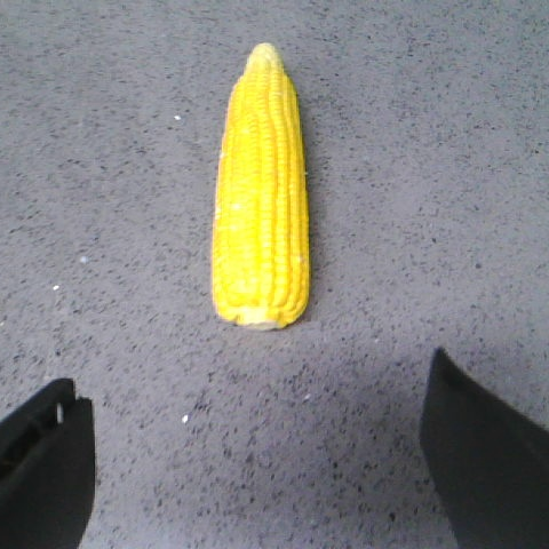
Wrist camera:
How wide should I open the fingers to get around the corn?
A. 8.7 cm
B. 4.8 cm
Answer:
B
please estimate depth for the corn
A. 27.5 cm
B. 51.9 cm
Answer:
A
